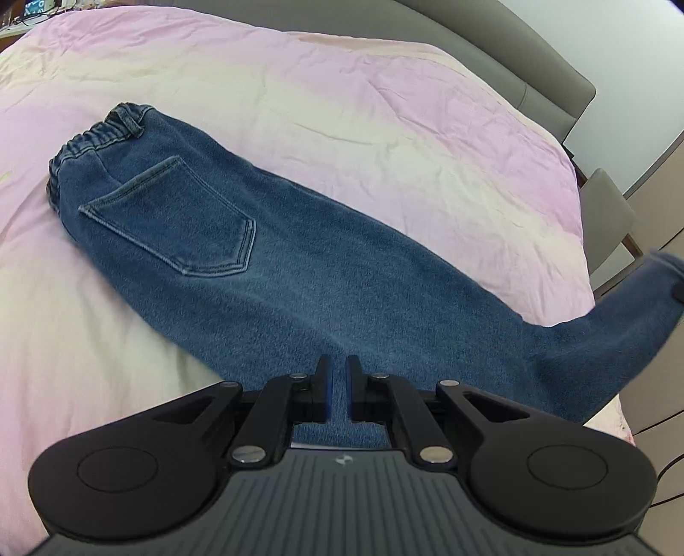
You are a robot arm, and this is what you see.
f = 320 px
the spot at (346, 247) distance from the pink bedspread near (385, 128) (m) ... 0.313
